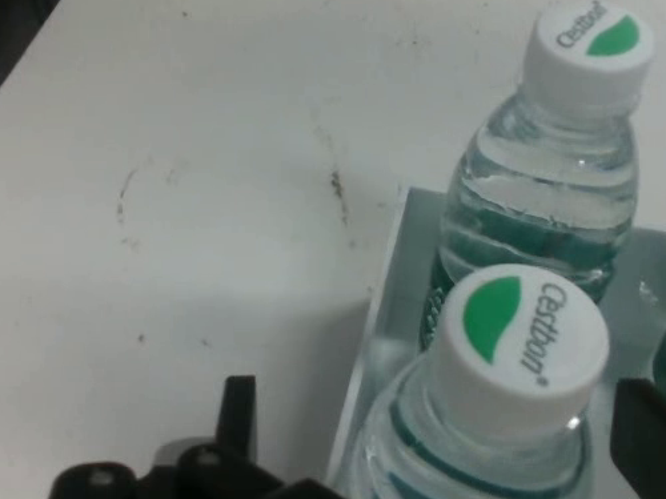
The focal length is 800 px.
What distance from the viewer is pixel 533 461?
17.1 cm

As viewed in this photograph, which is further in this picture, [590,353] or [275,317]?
[275,317]

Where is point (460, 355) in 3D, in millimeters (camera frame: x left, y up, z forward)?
(-24, -20, 155)

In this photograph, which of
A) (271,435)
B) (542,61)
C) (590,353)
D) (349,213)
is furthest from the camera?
(349,213)

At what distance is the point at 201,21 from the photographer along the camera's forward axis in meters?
0.544

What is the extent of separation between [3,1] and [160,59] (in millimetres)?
400

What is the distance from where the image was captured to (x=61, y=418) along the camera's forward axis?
35.1 cm

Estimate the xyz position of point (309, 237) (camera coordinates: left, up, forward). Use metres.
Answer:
(0.012, 0.006, 0.422)

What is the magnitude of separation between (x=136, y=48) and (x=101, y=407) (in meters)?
0.265

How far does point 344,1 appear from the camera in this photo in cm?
56.1

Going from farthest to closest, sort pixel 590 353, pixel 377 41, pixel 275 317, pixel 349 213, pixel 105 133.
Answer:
pixel 377 41
pixel 105 133
pixel 349 213
pixel 275 317
pixel 590 353

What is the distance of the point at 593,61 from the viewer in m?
0.211

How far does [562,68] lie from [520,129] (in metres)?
0.027

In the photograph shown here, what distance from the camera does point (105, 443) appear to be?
34.4 centimetres

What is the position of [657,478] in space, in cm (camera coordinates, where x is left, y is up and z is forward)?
(-6.1, -4.3, 15.5)

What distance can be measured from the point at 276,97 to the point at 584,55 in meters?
0.302

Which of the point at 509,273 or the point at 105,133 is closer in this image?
the point at 509,273

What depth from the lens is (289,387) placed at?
1.193 feet

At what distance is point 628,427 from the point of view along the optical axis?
16.7cm

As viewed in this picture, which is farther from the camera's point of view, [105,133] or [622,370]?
[105,133]

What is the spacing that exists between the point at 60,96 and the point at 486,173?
1.082 ft

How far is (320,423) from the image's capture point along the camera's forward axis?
35.3 cm

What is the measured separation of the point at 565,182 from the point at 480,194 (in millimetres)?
26
